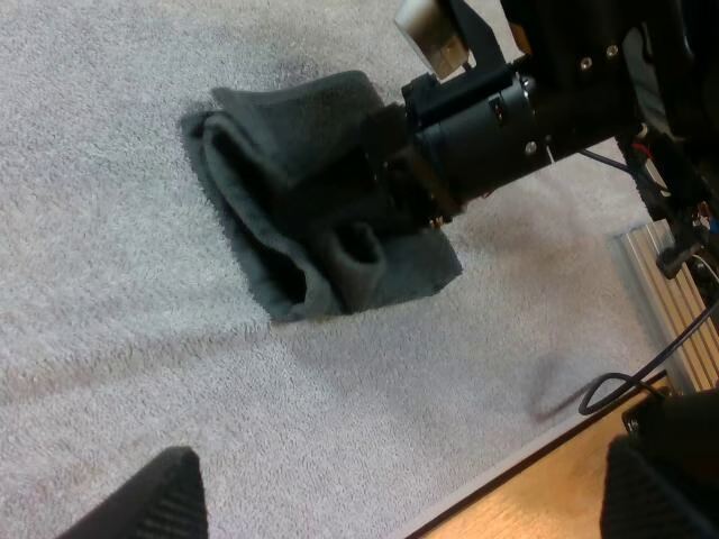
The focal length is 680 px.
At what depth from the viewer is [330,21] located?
50.4 cm

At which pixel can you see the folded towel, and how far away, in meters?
[280,140], 0.421 meters

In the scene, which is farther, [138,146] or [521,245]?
[521,245]

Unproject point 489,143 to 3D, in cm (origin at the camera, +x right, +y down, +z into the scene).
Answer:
(5.3, -6.5, 32.0)

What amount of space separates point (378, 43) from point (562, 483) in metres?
0.35

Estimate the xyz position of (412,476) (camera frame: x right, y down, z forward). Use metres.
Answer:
(0.023, 0.119, 0.416)

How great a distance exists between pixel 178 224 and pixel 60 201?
60mm

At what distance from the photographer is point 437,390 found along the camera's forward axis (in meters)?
0.45

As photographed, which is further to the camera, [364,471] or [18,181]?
[364,471]

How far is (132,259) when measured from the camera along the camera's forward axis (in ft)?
1.17

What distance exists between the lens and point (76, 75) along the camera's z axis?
1.225ft

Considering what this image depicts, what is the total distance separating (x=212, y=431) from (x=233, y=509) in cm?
4.0

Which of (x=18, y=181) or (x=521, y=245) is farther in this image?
(x=521, y=245)

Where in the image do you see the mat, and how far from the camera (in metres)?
(136, 337), 0.346 metres

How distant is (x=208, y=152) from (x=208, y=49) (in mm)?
77

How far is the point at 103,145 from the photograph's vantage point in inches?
14.53

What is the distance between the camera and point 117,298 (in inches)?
13.65

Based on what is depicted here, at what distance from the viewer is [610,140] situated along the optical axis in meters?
0.68

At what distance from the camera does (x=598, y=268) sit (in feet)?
1.97
